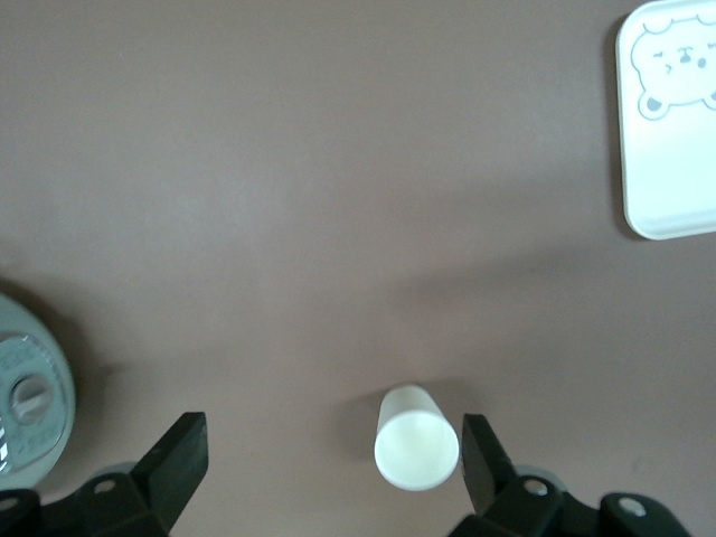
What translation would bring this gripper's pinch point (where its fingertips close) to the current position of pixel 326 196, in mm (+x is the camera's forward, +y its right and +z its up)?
(273, -25, 140)

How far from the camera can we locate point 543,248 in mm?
446

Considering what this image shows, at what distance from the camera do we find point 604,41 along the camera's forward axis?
413 millimetres

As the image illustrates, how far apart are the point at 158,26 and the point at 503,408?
20.68 inches

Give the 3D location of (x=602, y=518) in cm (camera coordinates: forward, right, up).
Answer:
(9.8, 5.5, -5.6)

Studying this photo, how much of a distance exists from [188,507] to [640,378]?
0.528m

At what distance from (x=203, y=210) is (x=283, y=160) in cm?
9.7

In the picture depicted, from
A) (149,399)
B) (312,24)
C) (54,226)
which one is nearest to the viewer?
(312,24)

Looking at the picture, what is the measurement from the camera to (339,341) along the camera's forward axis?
1.519ft

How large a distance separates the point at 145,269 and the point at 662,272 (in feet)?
1.771

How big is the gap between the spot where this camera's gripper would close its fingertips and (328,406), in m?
0.324

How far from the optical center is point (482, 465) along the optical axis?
12.3 centimetres

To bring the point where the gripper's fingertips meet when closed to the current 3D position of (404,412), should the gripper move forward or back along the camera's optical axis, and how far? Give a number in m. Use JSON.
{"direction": "forward", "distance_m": 0.230}

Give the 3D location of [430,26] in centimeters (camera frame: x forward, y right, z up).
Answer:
(41.1, 6.5, 23.6)

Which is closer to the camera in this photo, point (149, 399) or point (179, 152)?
point (179, 152)

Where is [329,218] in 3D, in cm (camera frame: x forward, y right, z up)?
(44.1, -3.3, 5.5)

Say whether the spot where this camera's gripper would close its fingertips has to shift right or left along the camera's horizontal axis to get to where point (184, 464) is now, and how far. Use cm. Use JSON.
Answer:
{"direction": "left", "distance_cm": 4.5}

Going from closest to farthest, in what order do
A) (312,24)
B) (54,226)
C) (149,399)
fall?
(312,24), (54,226), (149,399)

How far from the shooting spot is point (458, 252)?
0.446m

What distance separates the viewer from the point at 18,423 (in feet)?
1.207

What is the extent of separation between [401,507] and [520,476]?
441 millimetres

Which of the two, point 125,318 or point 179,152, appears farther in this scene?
point 125,318

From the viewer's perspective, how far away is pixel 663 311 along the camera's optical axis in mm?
456

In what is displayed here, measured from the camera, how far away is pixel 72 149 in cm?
42.9

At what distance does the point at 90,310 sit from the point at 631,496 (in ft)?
1.643

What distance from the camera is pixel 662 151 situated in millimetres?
427

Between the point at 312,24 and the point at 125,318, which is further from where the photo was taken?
the point at 125,318
